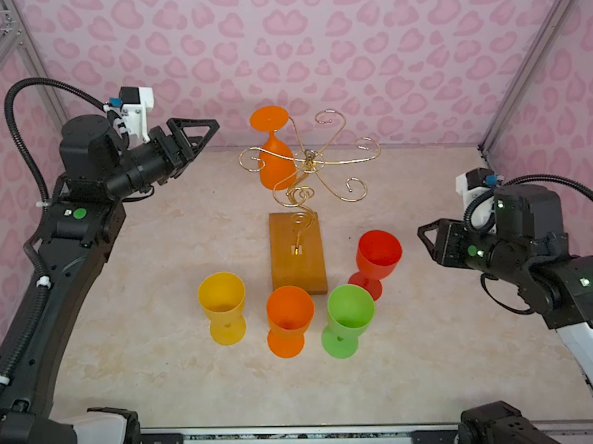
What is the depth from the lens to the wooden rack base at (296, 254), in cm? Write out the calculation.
Edges: (270, 255), (322, 253)
True size ~ 12.2 cm
Apparent size = sqrt((322 - 270)**2 + (255 - 253)**2) = 52 px
Focal length ~ 430 px
Distance from the camera = focal length * true size / apparent size = 430 * 12.2 / 52 = 100.9 cm
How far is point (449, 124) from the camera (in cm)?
120.7
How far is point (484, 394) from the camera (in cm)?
81.8
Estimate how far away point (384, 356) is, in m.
0.865
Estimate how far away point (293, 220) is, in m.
0.903
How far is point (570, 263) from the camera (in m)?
0.466
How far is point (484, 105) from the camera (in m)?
1.159
